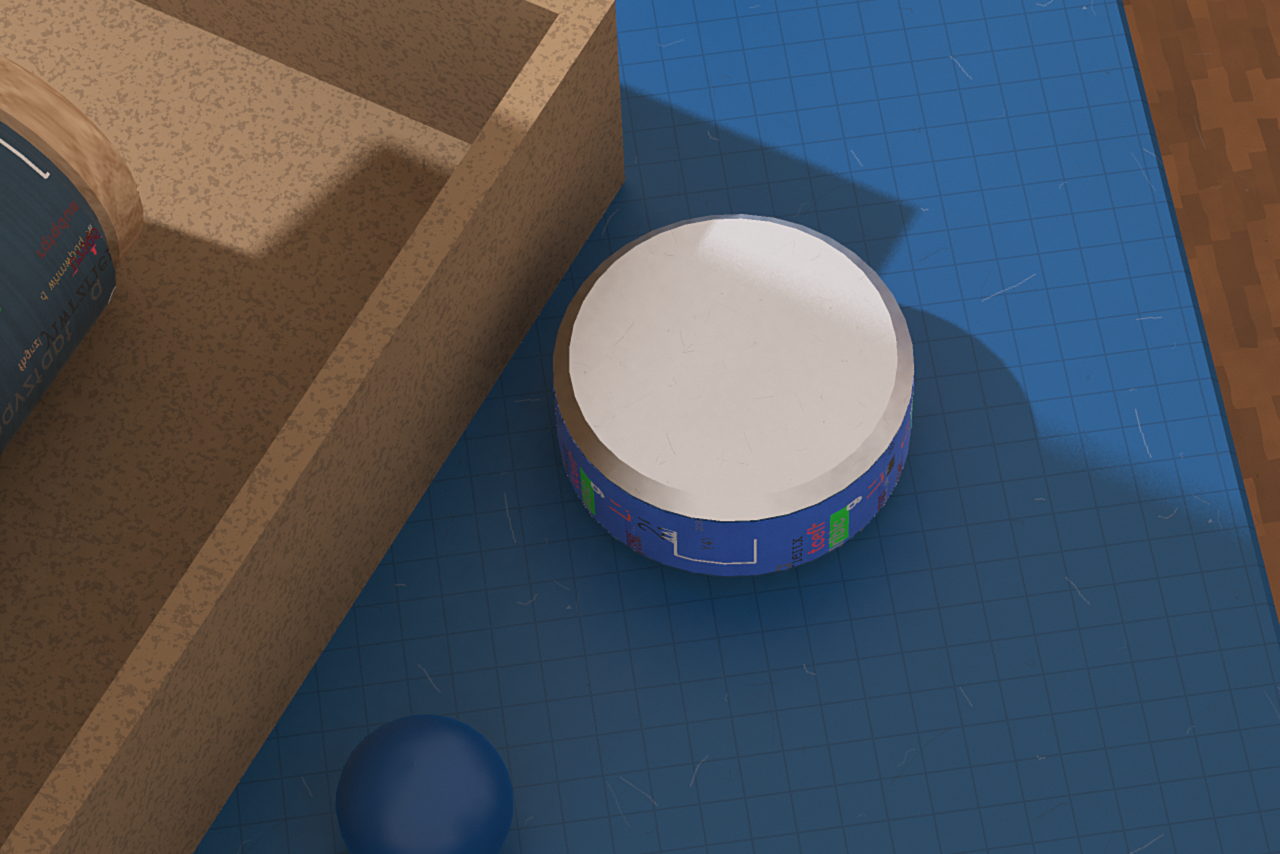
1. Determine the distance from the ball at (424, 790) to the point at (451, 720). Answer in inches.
approx. 0.9 inches
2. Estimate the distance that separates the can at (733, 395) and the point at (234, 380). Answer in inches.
approx. 5.1 inches
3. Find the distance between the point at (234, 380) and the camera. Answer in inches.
approx. 37.7 inches
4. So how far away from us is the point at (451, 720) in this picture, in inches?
approx. 34.5 inches
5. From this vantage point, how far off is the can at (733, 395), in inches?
approx. 36.0 inches
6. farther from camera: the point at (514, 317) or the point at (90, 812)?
the point at (514, 317)
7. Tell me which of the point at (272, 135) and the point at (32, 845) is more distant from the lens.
the point at (272, 135)
